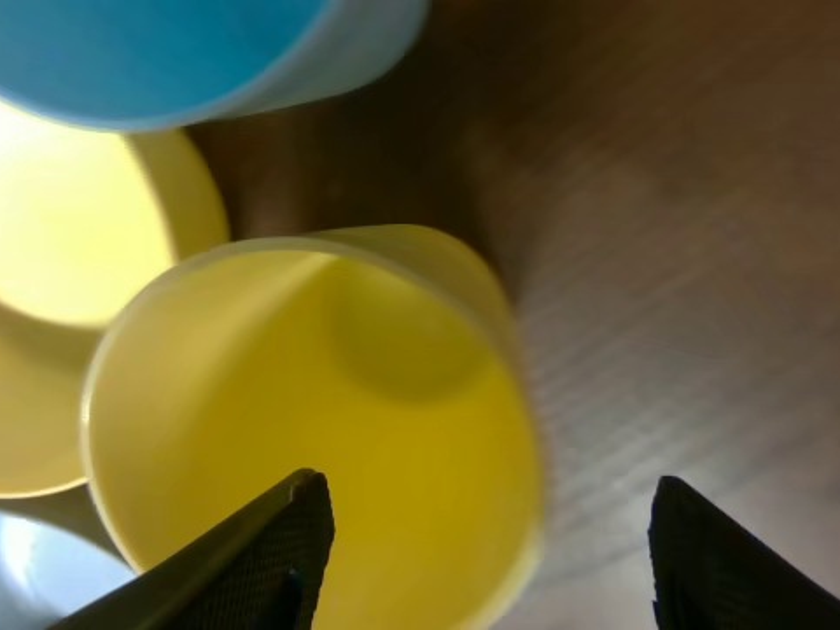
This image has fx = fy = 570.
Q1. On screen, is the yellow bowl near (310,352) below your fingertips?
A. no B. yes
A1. A

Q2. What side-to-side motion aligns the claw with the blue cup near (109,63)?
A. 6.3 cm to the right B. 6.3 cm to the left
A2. B

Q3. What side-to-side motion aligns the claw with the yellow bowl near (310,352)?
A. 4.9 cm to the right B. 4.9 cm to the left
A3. B

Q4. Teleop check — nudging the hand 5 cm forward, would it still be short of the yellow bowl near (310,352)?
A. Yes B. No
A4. A

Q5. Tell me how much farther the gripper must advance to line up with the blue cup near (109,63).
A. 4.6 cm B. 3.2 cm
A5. B

